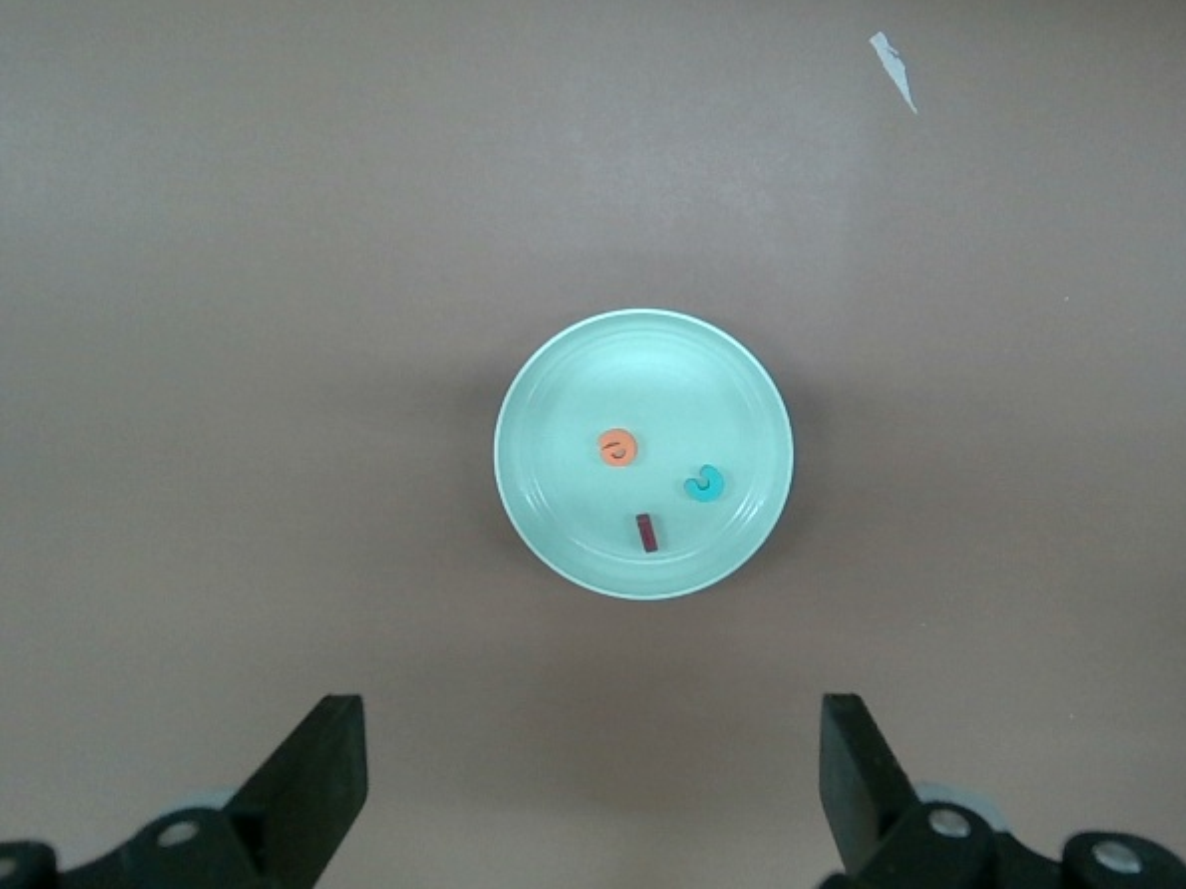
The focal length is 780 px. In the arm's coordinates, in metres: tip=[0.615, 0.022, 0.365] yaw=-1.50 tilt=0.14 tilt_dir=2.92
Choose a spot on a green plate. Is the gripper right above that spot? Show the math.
Green plate: pixel (658, 375)
Where the gripper would land: (651, 389)
Error right in the image ≈ 0.005 m
Error up in the image ≈ 0.010 m
Image right, in the arm's axes = (cos(yaw), sin(yaw)) = (cos(-1.50), sin(-1.50)) = (0.071, -0.997)
Image up, in the arm's axes = (-sin(yaw), cos(yaw)) = (0.997, 0.071)
Move = error right · image right + error up · image up = 0.005 · (0.071, -0.997) + 0.010 · (0.997, 0.071) = (0.010, -0.004) m
New position = tip + move = (0.615, 0.022) + (0.010, -0.004) = (0.625, 0.018) m
Distance to move = √(0.010² + (-0.004)²) = 0.011 m
Lined up (within 0.02 m)? 0.011 < 0.02, so yes
